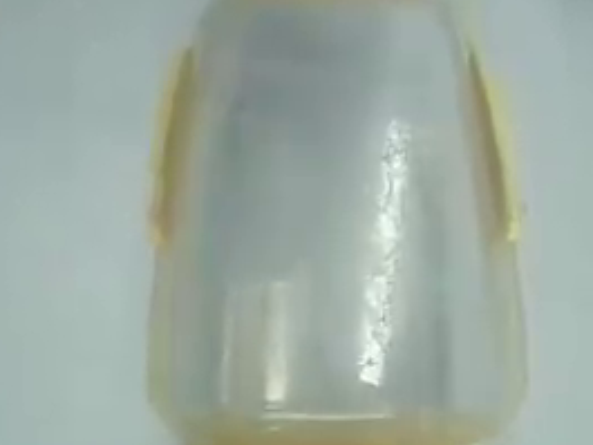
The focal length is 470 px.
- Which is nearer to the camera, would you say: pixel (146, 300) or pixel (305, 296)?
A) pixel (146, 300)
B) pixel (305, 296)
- B)
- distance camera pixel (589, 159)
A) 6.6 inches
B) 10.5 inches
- B)
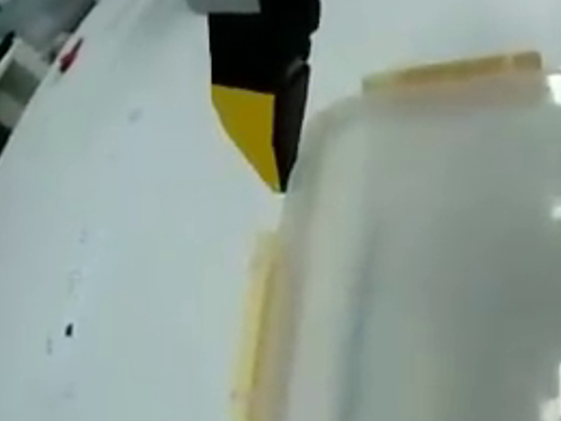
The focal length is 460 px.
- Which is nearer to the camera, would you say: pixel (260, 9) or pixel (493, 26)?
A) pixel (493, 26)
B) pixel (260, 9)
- B)
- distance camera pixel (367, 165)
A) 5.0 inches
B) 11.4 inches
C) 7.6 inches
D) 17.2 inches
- C)
